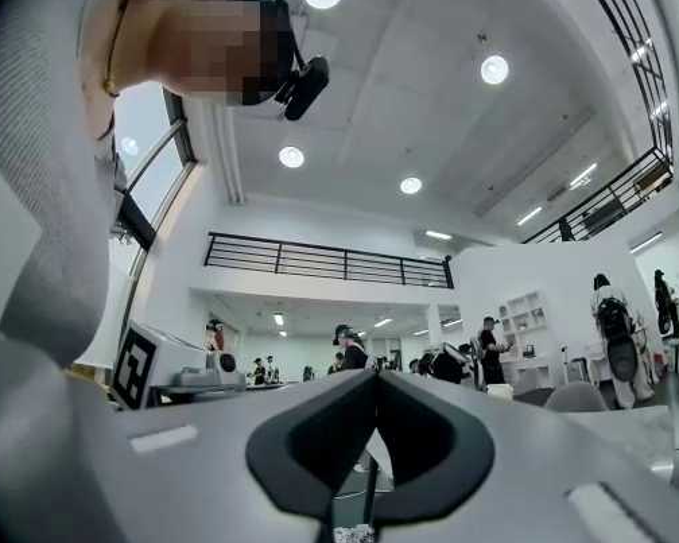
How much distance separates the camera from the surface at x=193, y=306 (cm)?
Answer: Approximately 386.3 cm.
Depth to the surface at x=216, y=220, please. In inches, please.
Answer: Approximately 178.2 in.
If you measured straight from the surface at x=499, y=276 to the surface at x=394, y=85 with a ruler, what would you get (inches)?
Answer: Roughly 184.7 in.
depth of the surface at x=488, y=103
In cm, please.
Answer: Depth: 307.9 cm.
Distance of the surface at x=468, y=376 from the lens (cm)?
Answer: Roughly 311.7 cm from the viewpoint.
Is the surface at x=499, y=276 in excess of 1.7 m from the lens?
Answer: yes
